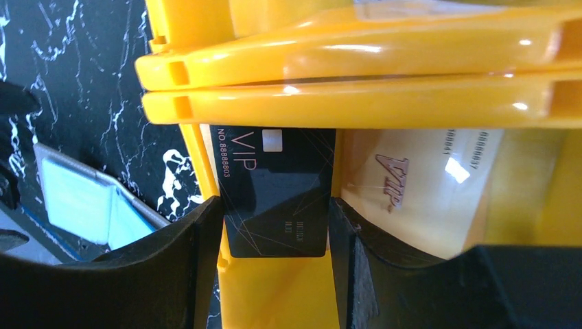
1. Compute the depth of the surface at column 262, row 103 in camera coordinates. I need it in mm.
approx. 89 mm
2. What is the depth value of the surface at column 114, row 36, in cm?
approx. 19.5 cm
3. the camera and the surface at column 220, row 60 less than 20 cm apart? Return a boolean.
true
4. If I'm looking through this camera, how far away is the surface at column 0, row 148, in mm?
approx. 349 mm
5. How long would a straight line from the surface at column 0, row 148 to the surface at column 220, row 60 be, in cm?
approx. 41.5 cm
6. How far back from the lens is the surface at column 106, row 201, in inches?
approx. 10.9 in
